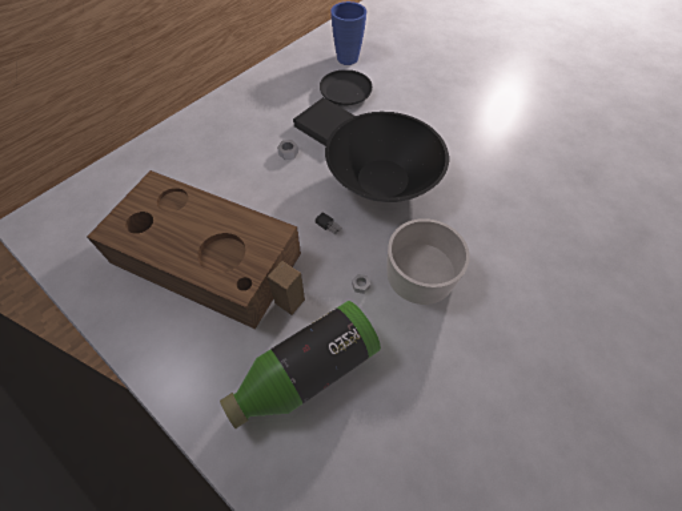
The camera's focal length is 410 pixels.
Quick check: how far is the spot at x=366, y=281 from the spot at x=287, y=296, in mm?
102mm
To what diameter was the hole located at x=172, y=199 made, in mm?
36mm
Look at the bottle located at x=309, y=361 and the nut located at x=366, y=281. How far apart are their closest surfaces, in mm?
34mm
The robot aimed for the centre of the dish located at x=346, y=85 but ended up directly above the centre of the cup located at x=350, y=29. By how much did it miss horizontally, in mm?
93mm
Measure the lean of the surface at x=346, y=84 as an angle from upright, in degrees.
88 degrees
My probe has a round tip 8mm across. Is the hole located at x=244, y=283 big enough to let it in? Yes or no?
yes
